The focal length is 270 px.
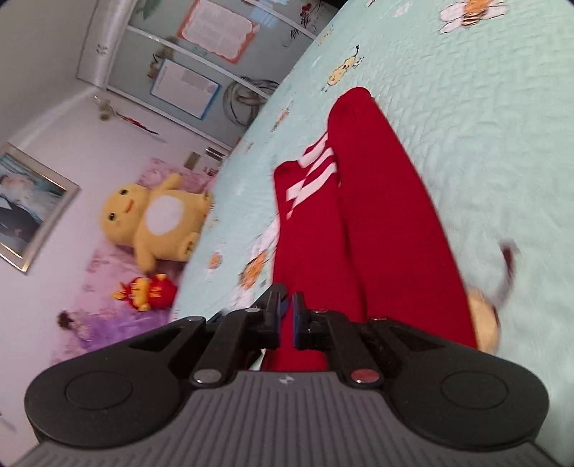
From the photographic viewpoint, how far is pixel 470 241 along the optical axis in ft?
0.454

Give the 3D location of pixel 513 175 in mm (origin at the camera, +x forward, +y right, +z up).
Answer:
(121, 141, 37)

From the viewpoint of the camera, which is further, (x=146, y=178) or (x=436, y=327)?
(x=146, y=178)

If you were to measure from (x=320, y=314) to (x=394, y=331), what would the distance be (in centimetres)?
3.0

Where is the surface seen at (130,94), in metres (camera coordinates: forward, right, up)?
(2.108, -1.616, 1.429)

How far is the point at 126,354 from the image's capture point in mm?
57

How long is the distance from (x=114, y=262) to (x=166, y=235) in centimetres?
36.5

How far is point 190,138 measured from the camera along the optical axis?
2.261 m

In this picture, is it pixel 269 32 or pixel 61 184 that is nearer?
pixel 61 184

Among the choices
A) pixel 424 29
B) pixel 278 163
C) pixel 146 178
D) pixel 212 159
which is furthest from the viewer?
pixel 212 159

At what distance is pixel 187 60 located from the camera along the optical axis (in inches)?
75.14

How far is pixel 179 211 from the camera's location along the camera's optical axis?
127.4cm

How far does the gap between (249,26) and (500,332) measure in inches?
94.67

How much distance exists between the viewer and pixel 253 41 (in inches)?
70.45

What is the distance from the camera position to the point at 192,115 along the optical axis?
235.4 cm

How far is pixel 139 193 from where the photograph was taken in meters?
1.257

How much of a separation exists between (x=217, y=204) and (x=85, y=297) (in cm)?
85.2

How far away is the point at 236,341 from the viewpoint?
72 mm

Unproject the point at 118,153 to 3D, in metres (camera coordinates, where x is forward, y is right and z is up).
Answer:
(1.715, -1.327, 0.632)

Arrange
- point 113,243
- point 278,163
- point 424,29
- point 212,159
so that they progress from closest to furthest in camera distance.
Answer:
1. point 424,29
2. point 278,163
3. point 113,243
4. point 212,159

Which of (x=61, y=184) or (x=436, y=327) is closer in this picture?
(x=436, y=327)

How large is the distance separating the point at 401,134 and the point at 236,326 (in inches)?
9.85

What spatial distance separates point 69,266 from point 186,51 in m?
1.969
